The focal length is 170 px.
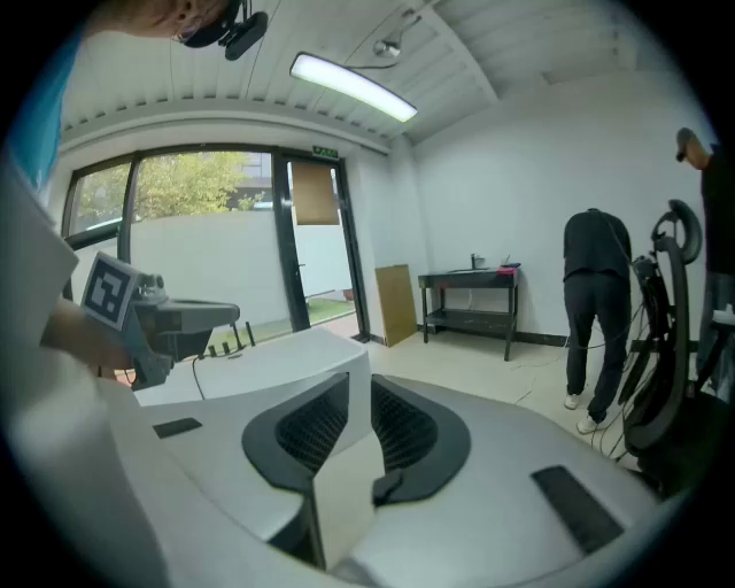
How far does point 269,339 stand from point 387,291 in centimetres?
148.6

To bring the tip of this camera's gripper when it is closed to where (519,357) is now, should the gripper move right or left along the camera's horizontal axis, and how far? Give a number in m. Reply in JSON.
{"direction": "right", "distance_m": 1.465}

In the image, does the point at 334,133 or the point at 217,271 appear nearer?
the point at 217,271

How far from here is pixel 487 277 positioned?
131.8cm

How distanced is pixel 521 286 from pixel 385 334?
1643mm

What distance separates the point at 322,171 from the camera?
6.362 ft

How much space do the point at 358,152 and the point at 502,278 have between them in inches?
86.10

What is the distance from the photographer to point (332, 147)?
5.923 ft

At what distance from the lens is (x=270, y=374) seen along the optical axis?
890 mm

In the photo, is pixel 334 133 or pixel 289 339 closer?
pixel 289 339

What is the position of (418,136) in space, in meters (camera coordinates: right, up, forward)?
(0.715, 2.109, 1.857)

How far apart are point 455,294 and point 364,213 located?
5.013 feet

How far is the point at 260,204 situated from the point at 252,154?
0.655 m

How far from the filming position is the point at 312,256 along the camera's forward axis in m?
1.946

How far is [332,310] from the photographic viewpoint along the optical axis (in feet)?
6.933

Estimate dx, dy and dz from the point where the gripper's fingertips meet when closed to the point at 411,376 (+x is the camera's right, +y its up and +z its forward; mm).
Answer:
(417, -737, 1340)

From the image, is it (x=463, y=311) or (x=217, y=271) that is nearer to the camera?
(x=217, y=271)

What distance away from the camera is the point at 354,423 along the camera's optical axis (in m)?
0.873

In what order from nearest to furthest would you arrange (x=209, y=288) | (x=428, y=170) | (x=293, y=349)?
1. (x=293, y=349)
2. (x=209, y=288)
3. (x=428, y=170)

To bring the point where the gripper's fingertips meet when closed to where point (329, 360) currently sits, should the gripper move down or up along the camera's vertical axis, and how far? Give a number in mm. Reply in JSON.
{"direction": "down", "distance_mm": 382}

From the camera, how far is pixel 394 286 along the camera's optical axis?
2.199m

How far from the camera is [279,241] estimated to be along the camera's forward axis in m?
1.715

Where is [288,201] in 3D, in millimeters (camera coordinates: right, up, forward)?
(-875, 990, 1728)

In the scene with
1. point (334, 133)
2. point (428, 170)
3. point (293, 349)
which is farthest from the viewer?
point (428, 170)

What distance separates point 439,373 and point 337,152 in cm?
261.7

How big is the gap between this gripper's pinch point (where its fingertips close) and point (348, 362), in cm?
82.2

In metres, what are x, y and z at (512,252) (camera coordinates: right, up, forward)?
(1.497, 0.382, 1.438)
